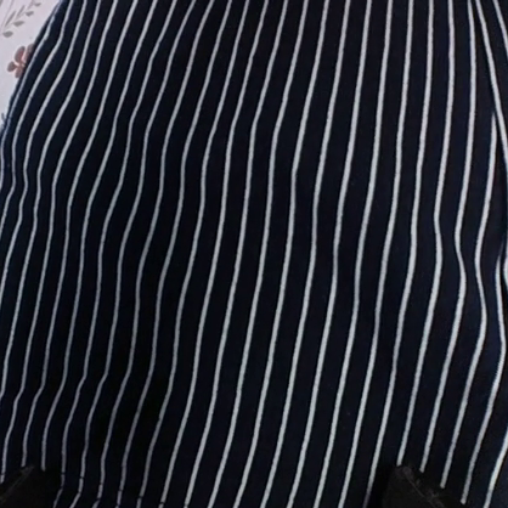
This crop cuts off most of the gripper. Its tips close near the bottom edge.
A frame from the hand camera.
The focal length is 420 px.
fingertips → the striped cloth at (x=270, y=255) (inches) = 2.4
